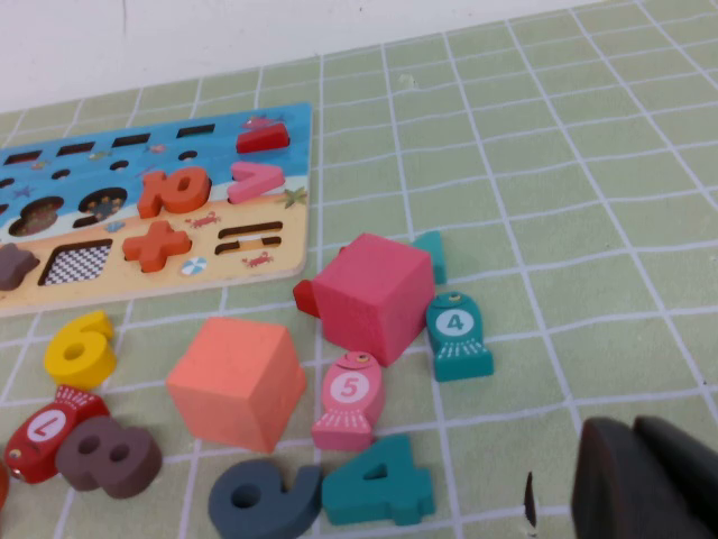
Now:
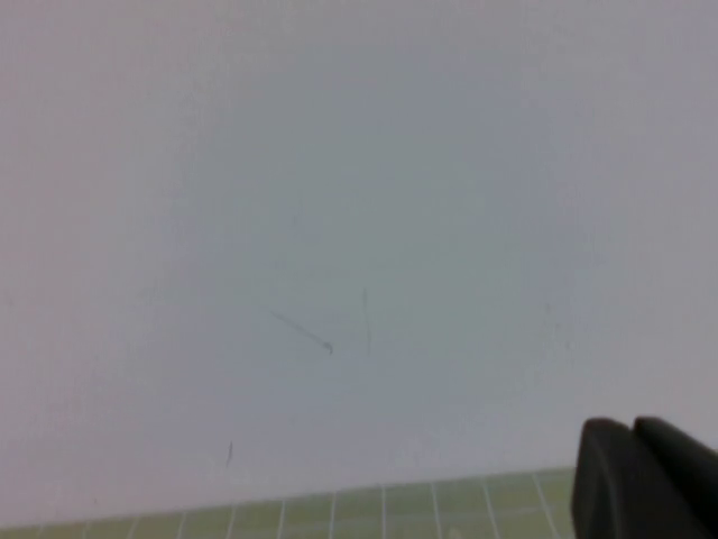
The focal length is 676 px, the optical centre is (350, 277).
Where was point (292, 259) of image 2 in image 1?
out of view
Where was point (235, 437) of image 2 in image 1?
out of view
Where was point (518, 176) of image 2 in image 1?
out of view
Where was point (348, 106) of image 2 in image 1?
out of view
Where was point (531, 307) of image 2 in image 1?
out of view
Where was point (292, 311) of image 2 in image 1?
out of view
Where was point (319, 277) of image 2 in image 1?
out of view
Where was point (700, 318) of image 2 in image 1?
out of view
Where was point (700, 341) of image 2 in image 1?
out of view
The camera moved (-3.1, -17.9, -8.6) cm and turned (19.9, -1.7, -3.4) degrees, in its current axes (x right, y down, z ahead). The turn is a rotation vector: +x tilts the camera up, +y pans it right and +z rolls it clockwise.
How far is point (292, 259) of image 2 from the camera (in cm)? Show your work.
Match in image 1: out of view, so can't triangulate
Estimated depth ≈ 54.3 cm
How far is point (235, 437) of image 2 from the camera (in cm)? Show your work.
Match in image 1: out of view, so can't triangulate
Estimated depth ≈ 60.8 cm
